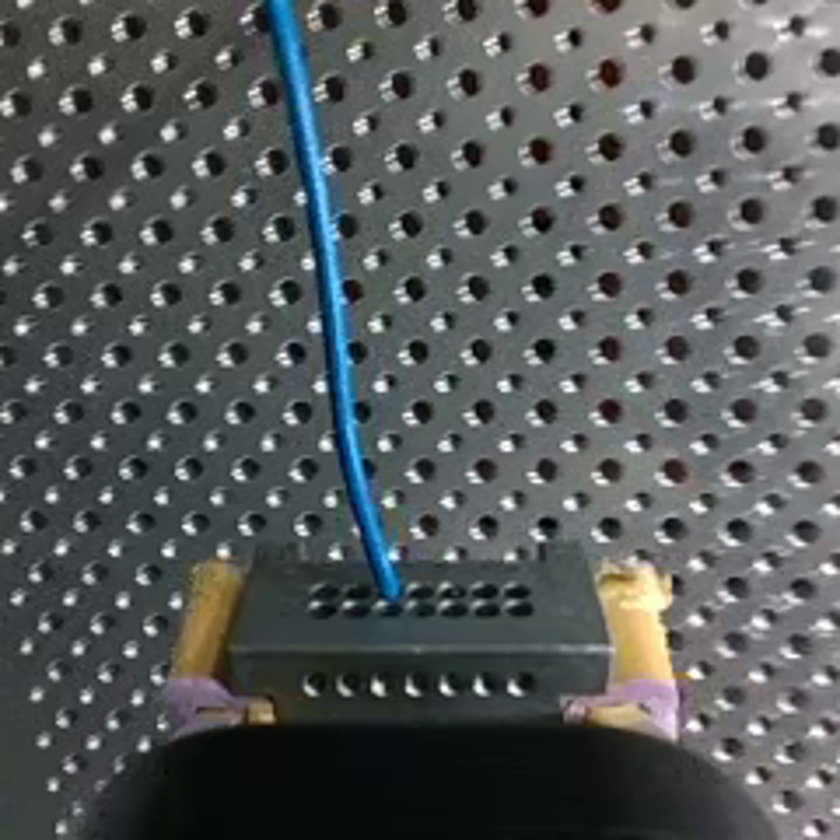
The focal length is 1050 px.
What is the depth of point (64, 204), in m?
0.339
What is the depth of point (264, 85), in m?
0.320
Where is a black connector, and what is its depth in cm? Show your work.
Pixel: (418, 659)
Opposite edges: (221, 636), (606, 632)
Size in pixels = √((606 - 221)² + (636 - 632)²) = 385 px
Actual size ≈ 4.3 cm
Depth = focal length · actual size / size in pixels = 1050 · 4.3 / 385 = 11.7 cm
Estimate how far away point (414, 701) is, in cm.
11.8
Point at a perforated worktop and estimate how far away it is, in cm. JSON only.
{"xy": [799, 351], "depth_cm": 31.7}
